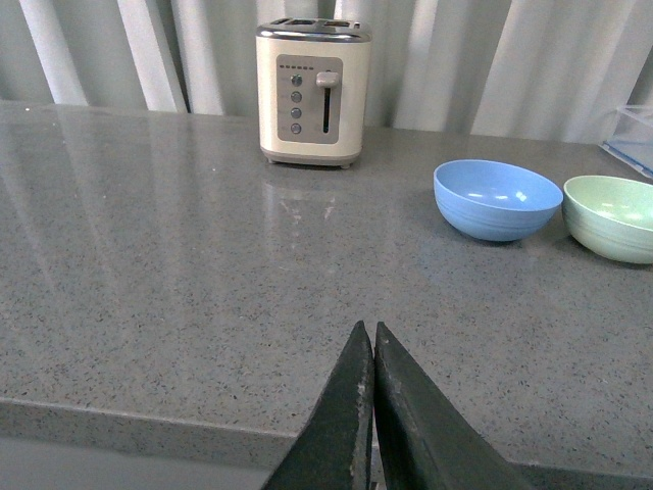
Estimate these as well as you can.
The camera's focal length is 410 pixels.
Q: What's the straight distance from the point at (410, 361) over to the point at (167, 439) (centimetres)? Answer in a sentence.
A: The Euclidean distance from the point at (410, 361) to the point at (167, 439) measures 22.9 cm.
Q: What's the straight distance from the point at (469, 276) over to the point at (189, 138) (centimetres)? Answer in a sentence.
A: The Euclidean distance from the point at (469, 276) to the point at (189, 138) measures 53.9 cm.
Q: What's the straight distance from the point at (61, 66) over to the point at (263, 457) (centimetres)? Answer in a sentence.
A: The Euclidean distance from the point at (61, 66) to the point at (263, 457) measures 89.8 cm.
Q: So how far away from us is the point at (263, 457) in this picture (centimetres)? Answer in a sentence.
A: The point at (263, 457) lies at roughly 25.4 cm from the camera.
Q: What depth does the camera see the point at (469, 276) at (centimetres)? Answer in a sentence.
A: The camera is separated from the point at (469, 276) by 38.6 cm.
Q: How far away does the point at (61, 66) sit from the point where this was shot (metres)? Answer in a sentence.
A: Measured from the camera, the point at (61, 66) is 0.812 m away.
